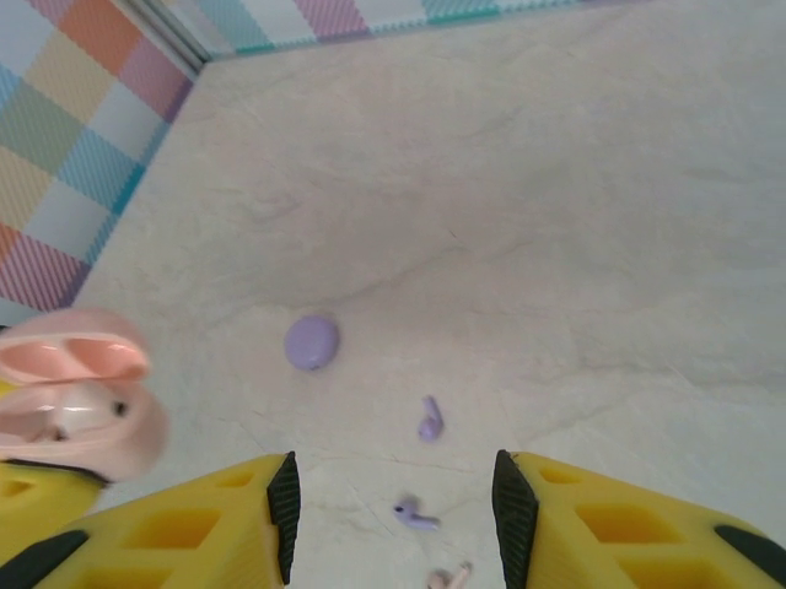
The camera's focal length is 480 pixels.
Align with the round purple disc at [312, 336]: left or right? Left.
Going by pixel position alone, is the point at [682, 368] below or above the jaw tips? Above.
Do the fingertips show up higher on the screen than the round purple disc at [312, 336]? No.
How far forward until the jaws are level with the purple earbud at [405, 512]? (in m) Approximately 0.168 metres.
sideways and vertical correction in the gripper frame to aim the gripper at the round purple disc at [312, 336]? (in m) 0.068 metres left / 0.144 metres down.
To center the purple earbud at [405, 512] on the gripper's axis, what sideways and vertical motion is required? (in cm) 1.1 centimetres right / 21.3 centimetres down.
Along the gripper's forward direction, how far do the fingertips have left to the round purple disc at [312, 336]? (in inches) Approximately 11.5 inches.
